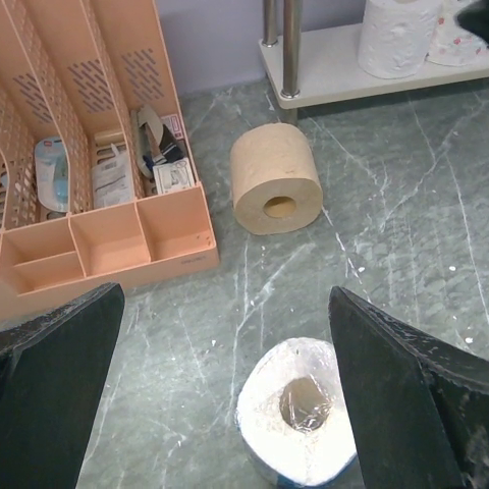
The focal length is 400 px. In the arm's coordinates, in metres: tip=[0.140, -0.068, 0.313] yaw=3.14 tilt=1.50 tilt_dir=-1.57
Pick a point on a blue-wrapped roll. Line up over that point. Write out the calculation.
Blue-wrapped roll: at (297, 426)
Where the gripper would land: (260, 420)
Offset right in the image: about 0.028 m
Offset up in the image: about -0.004 m
Image right, in the arm's axes = (cos(yaw), sin(yaw)) = (cos(3.14), sin(3.14)) = (-1.000, 0.002)
Image up, in the arm's axes = (-sin(yaw), cos(yaw)) = (-0.002, -1.000)
Move = offset right * image right + offset up * image up = 0.028 * (-1.000, 0.002) + (-0.004) * (-0.002, -1.000) = (-0.028, 0.004) m
New position = tip + move = (0.140, -0.068) + (-0.028, 0.004) = (0.112, -0.064) m
Distance to move = sqrt((-0.028)^2 + 0.004^2) = 0.028 m
Lined up to begin with (within 0.02 m)? 0.028 >= 0.02, so no
